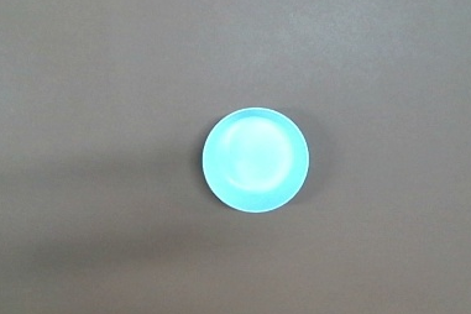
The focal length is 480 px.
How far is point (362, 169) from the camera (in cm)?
58.4
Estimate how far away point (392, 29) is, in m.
0.547
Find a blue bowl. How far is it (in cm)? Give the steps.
Location: (256, 158)
Endpoints: (202, 160), (309, 160)
Size in the image = 309 - 202 = 107 px
Physical size ≈ 12.7 cm
Distance = focal length × physical size / size in the image = 480 × 12.7 / 107 = 57.0 cm
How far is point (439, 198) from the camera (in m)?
0.590
